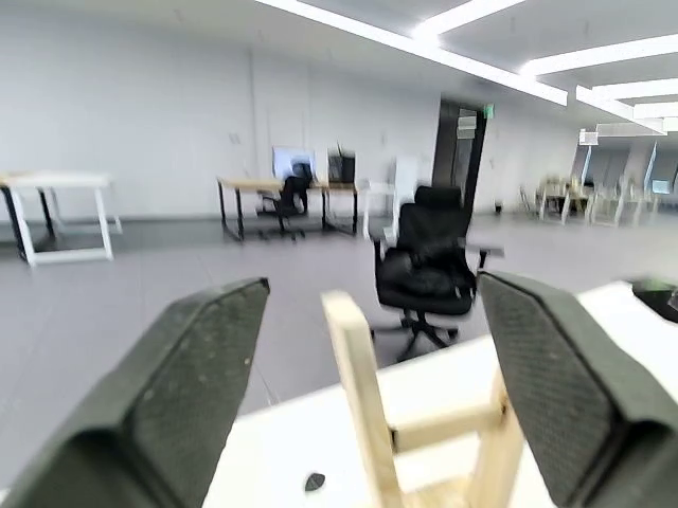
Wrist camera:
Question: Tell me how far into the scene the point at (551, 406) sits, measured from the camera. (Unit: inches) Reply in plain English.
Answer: The estimated depth of the point at (551, 406) from the camera is 2.5 in.

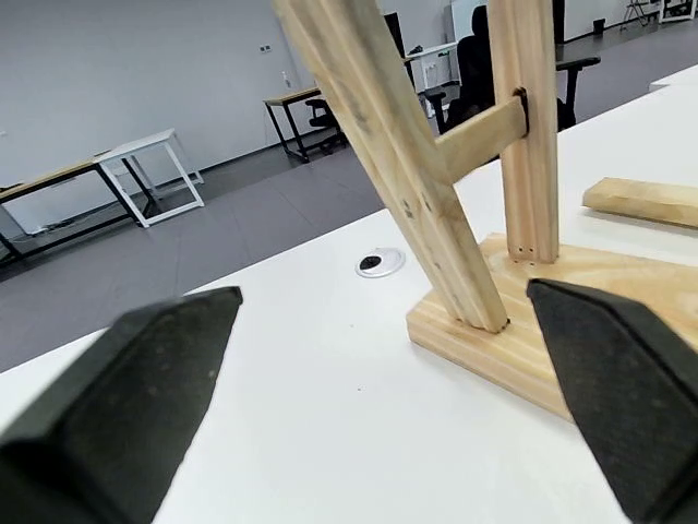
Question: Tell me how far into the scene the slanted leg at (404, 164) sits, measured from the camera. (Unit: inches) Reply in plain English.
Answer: The estimated depth of the slanted leg at (404, 164) from the camera is 5.9 in.

